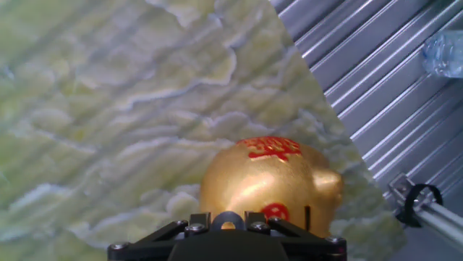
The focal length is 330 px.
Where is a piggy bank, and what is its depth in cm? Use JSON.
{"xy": [269, 176], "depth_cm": 30.5}
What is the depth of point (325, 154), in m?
0.444
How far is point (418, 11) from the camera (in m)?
0.428
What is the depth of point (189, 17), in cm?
34.6
